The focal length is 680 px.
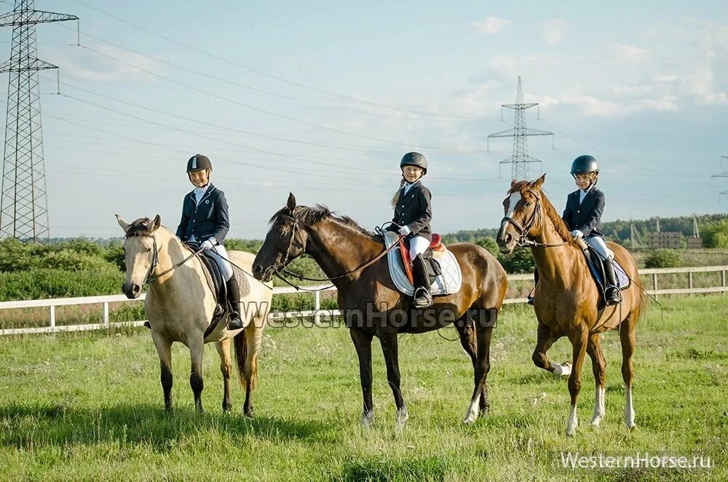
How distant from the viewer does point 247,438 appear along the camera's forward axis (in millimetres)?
6770

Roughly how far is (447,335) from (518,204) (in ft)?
35.2

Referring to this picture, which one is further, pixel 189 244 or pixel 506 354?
pixel 506 354

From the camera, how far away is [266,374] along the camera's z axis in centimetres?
1190

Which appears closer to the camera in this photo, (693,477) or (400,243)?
(693,477)

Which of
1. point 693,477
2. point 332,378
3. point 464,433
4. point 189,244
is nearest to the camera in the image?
point 693,477

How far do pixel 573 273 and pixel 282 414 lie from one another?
4.06 metres

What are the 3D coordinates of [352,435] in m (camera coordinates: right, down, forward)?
(-0.12, 2.02, 7.07)

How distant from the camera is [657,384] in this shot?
1008cm

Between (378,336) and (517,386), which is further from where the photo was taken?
(517,386)

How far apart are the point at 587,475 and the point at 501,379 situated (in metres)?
5.20

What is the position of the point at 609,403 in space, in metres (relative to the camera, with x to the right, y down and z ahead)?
(3.20, 2.12, 8.86)

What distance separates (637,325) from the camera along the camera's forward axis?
1683 centimetres

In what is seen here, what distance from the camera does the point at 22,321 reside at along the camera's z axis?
54.4ft

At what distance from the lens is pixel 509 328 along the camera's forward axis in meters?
17.0

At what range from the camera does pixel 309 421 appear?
7.80 m

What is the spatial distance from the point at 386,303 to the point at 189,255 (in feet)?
8.21

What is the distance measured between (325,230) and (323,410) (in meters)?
2.50

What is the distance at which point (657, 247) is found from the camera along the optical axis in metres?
56.4

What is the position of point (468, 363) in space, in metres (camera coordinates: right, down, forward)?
(1.92, 2.25, 12.48)

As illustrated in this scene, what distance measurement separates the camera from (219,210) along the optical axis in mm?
8898

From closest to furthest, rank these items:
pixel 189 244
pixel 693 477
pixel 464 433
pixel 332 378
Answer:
pixel 693 477, pixel 464 433, pixel 189 244, pixel 332 378

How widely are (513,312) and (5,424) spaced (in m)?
14.6
